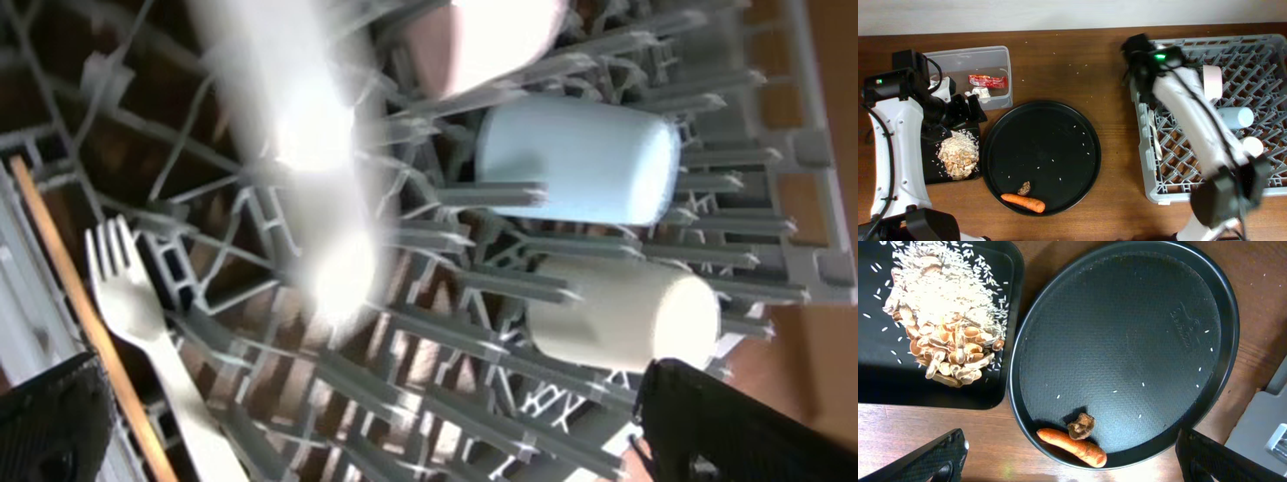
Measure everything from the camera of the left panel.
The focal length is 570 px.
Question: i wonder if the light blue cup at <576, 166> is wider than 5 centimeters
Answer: yes

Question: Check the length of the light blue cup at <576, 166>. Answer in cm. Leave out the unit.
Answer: 10.4

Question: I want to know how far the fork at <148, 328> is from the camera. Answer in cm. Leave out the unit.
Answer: 24.0

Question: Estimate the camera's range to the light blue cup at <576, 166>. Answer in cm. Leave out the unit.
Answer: 28.4

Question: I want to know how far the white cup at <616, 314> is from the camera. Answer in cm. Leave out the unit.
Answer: 30.6

